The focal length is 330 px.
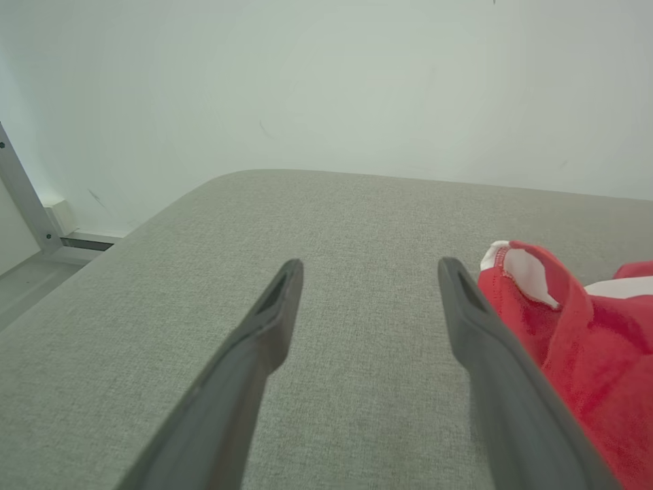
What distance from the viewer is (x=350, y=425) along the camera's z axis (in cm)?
18.9

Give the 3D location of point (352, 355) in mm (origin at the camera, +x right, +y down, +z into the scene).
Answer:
(18, 76, 223)

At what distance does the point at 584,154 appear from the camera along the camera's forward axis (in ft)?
1.879

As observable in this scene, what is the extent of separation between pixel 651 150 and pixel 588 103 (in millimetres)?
156

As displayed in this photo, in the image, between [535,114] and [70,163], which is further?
[70,163]

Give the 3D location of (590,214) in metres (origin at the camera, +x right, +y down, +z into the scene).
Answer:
(0.319, -0.038, 0.365)

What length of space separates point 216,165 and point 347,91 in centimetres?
32.0

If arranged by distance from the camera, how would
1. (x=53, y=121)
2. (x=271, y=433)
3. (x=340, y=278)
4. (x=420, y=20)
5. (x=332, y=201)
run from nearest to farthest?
(x=271, y=433) < (x=340, y=278) < (x=332, y=201) < (x=420, y=20) < (x=53, y=121)

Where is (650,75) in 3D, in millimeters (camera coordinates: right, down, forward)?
(544, -290, 490)

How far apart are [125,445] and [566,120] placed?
0.740 m

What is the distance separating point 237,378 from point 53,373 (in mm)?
240

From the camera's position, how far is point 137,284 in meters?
0.306

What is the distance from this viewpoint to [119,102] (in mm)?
733

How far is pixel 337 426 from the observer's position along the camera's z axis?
189 millimetres

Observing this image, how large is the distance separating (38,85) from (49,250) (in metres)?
0.376

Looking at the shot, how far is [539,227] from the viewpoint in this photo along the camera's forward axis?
333 mm

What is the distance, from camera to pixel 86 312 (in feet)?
0.932

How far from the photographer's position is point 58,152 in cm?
83.1

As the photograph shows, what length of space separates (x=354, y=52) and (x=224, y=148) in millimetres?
323

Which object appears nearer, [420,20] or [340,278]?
[340,278]

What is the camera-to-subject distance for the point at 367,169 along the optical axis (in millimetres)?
683

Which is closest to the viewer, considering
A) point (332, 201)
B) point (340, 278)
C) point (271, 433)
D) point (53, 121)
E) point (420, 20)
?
point (271, 433)

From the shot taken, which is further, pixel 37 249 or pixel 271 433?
pixel 37 249
